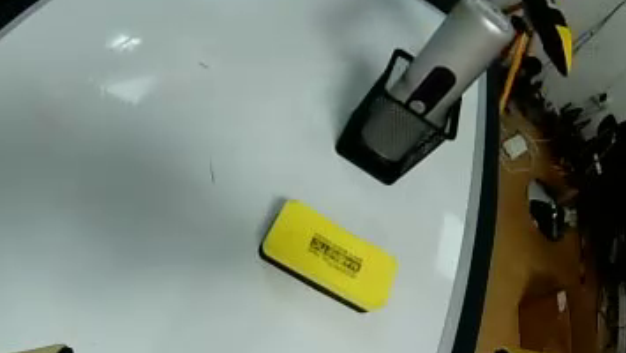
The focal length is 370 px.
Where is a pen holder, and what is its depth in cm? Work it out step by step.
Location: (387, 136)
Edges: (363, 97), (437, 146)
Size in the image = √((437 - 363)² + (146 - 97)²) = 89 px
Physical size ≈ 7.9 cm
Distance = focal length · physical size / size in the image = 370 · 7.9 / 89 = 32.8 cm
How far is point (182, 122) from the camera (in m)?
0.33
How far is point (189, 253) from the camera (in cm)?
28.1
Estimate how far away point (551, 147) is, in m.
1.91
